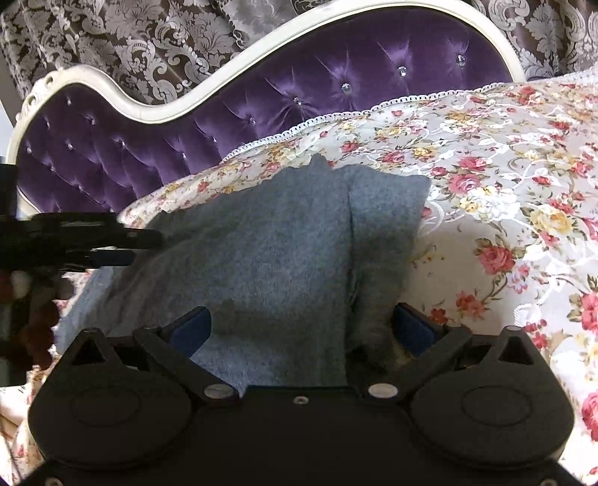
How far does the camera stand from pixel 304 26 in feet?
1.191

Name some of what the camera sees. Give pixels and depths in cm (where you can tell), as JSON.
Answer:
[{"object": "floral cover", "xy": [505, 187], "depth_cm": 16.2}, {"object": "garment", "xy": [262, 254]}]

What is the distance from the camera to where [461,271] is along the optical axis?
138 mm

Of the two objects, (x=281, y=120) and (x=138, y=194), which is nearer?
(x=281, y=120)

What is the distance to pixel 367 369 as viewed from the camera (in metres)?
0.115

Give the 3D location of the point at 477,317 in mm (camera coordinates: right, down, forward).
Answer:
(86, 35, 115)

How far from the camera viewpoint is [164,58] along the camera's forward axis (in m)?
0.459

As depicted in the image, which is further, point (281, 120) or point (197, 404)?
point (281, 120)

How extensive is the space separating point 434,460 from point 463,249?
13.9cm

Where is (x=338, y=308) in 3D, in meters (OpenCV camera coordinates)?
(0.017, 0.030, 0.130)

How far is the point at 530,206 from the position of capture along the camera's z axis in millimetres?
140

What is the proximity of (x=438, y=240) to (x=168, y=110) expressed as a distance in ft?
2.039

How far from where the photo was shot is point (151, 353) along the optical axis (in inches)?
2.57

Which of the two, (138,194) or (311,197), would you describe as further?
(138,194)

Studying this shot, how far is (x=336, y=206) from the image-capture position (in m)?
0.197

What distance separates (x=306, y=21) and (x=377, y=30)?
0.397ft

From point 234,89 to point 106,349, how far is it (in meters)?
0.511

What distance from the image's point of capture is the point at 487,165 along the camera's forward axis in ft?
0.609
